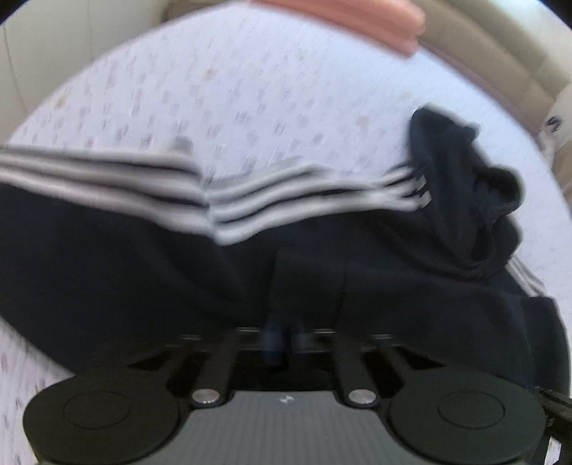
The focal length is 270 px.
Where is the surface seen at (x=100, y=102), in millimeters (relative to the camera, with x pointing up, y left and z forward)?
(189, 229, 234)

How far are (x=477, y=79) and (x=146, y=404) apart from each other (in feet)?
5.564

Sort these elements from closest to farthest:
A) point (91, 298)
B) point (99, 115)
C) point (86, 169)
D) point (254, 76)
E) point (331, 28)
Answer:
point (91, 298) < point (86, 169) < point (99, 115) < point (254, 76) < point (331, 28)

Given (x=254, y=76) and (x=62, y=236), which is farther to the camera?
(x=254, y=76)

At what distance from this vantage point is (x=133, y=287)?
0.143 meters

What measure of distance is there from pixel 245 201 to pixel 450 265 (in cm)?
20.5

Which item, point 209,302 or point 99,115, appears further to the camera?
point 99,115

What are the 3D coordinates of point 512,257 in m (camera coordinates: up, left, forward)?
(-0.004, -0.333, 0.287)

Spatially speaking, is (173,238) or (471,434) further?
(173,238)

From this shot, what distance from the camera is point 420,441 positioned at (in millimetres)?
41

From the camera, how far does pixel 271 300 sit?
0.162 metres

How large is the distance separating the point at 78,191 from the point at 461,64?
5.382ft

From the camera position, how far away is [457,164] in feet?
0.962

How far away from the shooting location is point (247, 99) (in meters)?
0.286

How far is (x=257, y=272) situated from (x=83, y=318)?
0.392 feet

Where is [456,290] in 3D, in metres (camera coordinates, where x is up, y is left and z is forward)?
(-0.032, -0.152, 0.201)

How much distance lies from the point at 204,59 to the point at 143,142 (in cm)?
21.6

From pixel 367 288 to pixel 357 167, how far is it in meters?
0.153

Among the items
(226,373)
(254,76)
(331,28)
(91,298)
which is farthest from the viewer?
(331,28)

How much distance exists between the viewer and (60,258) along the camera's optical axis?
0.140 meters

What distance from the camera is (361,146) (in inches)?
11.63

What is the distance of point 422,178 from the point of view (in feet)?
0.821

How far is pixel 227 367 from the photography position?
0.075 metres
